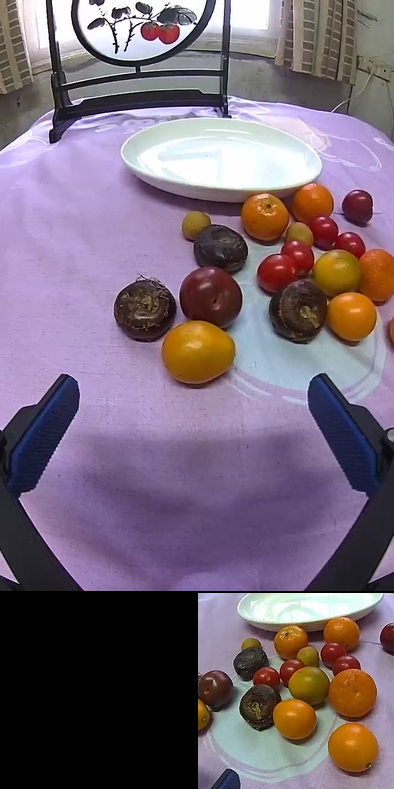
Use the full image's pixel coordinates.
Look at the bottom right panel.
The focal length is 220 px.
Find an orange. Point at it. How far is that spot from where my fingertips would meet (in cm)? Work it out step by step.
Where the fingertips would meet: pixel (330, 768), depth ≈ 12.9 cm
Orange: pixel (352, 746), depth ≈ 15.6 cm
Forward = object depth - fingertip depth = 15.6 - 12.9 = 2.7 cm
Right of the fingertips ≈ 1.6 cm
Down from the fingertips ≈ -0.9 cm
Total distance = √(forward² + right² + down²) = √(2.7² + 1.6² + (-0.9)²) = 3.3 cm
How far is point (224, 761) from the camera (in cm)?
18.3
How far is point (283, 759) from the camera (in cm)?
18.3
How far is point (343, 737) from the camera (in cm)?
16.1
